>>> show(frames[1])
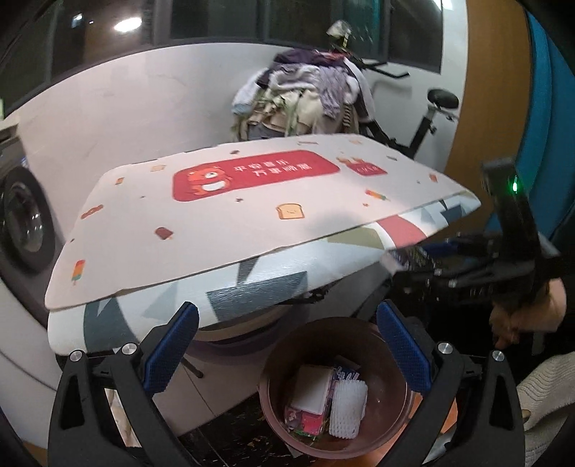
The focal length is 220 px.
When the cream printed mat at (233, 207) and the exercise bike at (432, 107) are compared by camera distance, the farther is the exercise bike.
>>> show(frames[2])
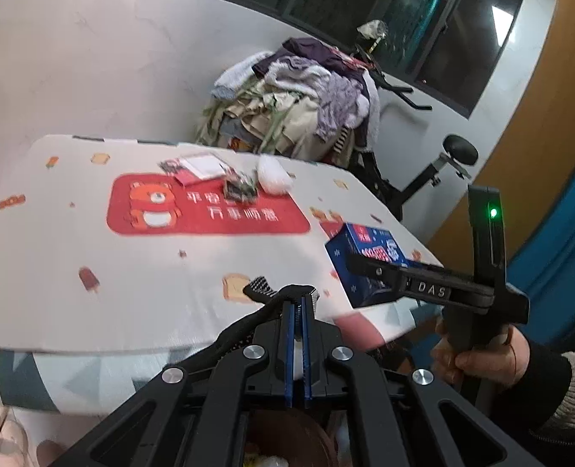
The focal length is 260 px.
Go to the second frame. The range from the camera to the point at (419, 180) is 120.2 centimetres.
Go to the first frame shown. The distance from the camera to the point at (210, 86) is 100.6 centimetres.
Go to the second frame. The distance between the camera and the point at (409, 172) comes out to 147.2 centimetres.
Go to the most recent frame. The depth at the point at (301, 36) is 117.5 centimetres.
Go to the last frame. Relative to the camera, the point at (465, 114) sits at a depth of 118.7 centimetres.
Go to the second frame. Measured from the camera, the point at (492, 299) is 14.4 centimetres away.
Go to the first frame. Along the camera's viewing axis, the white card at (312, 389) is 38.3 centimetres out.
